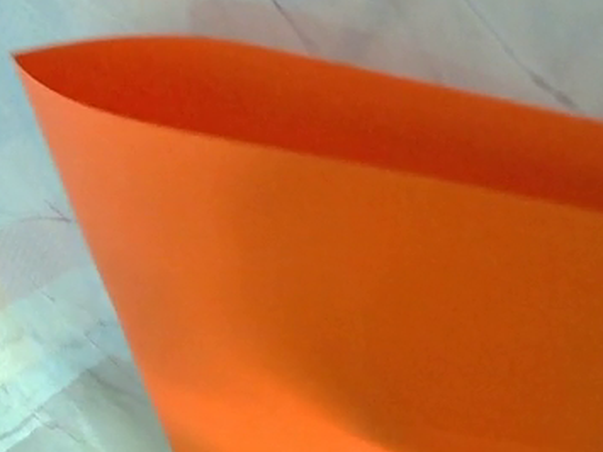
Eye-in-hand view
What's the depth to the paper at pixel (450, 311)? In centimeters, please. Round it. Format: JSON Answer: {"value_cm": 7}
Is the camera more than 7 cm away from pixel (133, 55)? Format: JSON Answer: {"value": true}
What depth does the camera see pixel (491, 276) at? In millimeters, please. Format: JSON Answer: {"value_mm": 65}
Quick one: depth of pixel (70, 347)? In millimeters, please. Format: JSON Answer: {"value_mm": 190}
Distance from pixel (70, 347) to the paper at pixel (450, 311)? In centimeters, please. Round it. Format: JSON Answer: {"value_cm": 15}
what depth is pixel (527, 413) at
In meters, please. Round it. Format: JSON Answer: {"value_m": 0.07}
